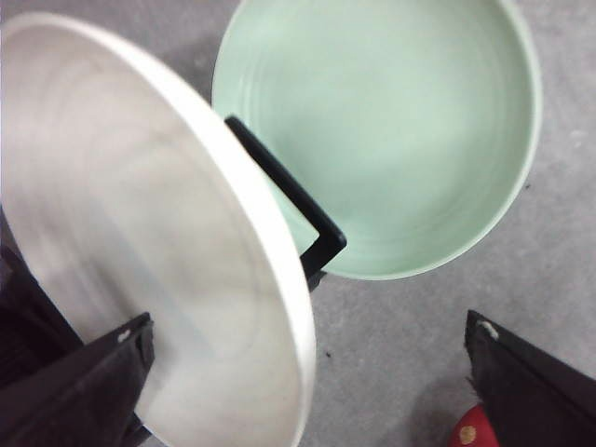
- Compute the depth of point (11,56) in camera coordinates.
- 17.1 centimetres.
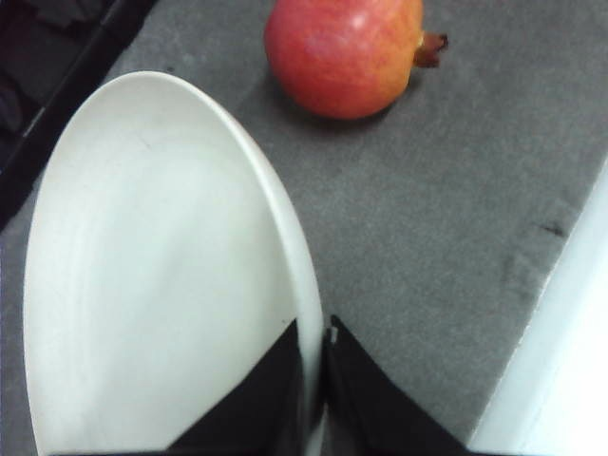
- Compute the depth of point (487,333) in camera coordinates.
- 20.1 centimetres.
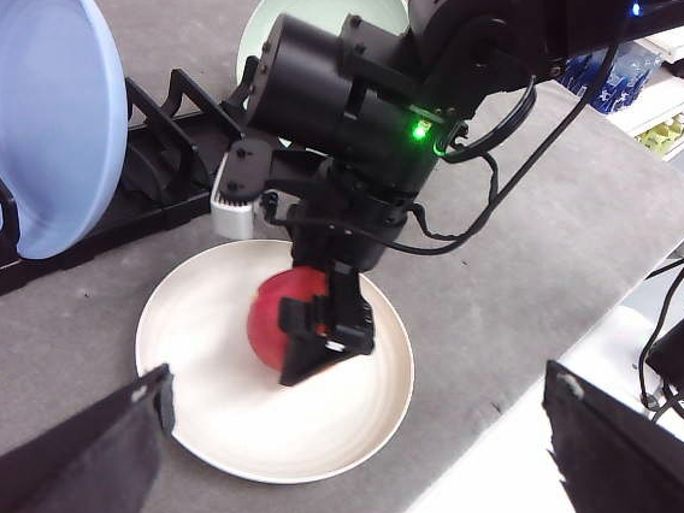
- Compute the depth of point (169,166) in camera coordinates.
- 50.6 centimetres.
